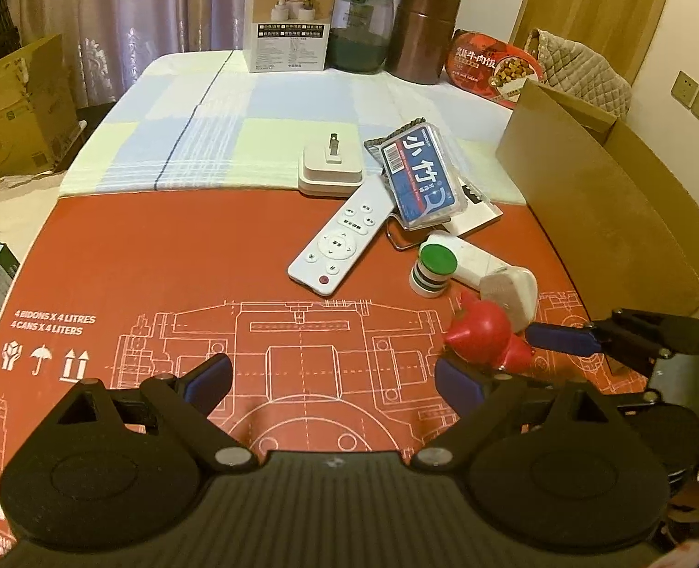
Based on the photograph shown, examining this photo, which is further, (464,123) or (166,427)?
(464,123)

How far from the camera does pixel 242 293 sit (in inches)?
9.85

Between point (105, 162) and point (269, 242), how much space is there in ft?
0.794

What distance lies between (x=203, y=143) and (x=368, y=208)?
0.215 meters

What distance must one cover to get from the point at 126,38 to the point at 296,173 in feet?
4.720

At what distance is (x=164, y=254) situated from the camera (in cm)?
25.8

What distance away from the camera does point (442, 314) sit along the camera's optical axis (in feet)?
0.885

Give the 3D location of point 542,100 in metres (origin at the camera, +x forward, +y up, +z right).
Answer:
(0.322, 0.217, 0.233)

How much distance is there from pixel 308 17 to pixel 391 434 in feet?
1.894

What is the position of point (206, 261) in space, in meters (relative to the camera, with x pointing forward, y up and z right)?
(0.261, 0.018, -0.115)

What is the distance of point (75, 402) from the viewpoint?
6.7 centimetres

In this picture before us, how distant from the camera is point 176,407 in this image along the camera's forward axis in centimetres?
7.6

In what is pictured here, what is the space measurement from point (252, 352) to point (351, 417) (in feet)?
0.259

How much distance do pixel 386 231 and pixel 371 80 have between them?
37.6 cm

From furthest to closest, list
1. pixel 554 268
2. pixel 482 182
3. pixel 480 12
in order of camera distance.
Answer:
pixel 480 12
pixel 482 182
pixel 554 268

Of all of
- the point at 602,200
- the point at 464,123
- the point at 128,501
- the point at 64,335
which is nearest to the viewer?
the point at 128,501

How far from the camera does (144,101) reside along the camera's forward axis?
1.300ft

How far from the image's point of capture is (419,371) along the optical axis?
237 mm

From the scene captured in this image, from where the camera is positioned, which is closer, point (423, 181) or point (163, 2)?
point (423, 181)

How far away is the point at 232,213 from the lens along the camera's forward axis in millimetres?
298

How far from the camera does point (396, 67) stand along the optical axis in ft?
1.811

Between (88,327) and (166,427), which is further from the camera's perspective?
(88,327)

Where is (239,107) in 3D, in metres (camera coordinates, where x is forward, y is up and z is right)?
(0.408, 0.240, -0.148)
